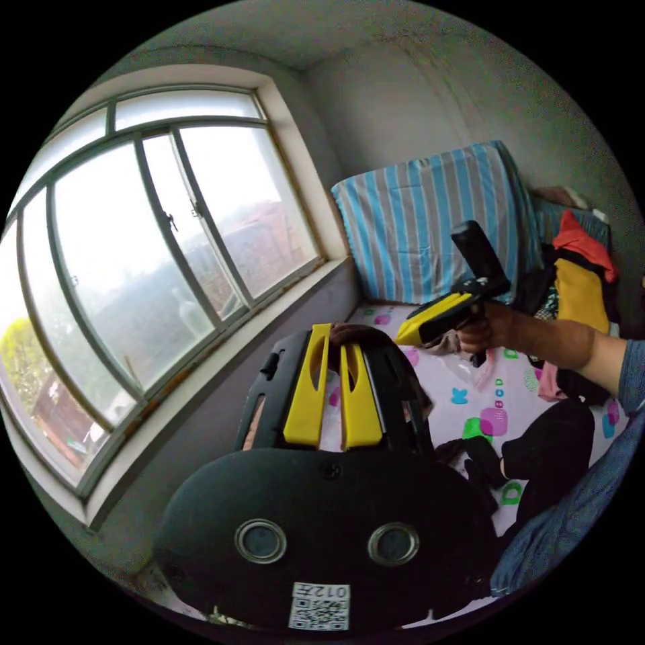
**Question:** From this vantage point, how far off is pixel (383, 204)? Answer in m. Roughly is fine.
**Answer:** 1.06 metres

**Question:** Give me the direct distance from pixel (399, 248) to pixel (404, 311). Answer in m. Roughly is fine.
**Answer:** 0.48 metres

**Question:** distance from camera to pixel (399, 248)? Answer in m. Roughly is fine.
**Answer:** 1.18 metres

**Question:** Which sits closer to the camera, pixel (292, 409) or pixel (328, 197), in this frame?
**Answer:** Pixel (292, 409)

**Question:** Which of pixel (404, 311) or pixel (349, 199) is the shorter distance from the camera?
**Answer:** Pixel (349, 199)

